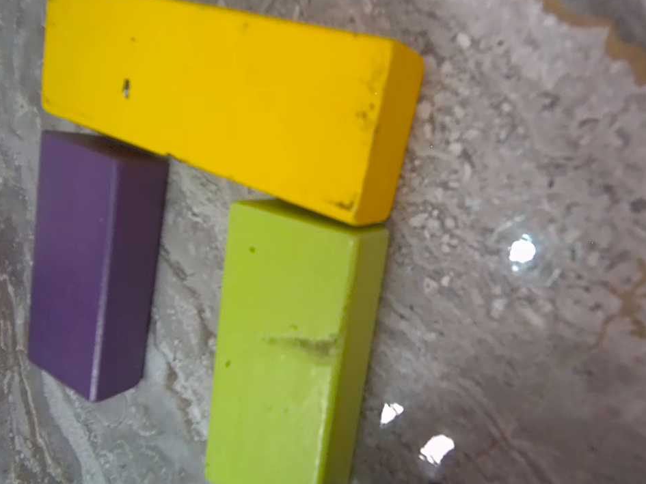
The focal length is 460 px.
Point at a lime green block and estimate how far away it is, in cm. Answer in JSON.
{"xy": [304, 267], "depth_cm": 8.6}
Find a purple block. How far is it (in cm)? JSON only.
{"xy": [99, 179], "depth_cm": 10.8}
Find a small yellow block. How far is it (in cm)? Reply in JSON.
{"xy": [272, 102], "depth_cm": 8.5}
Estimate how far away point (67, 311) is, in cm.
11.9
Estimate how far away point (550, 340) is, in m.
0.084
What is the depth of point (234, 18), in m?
0.087
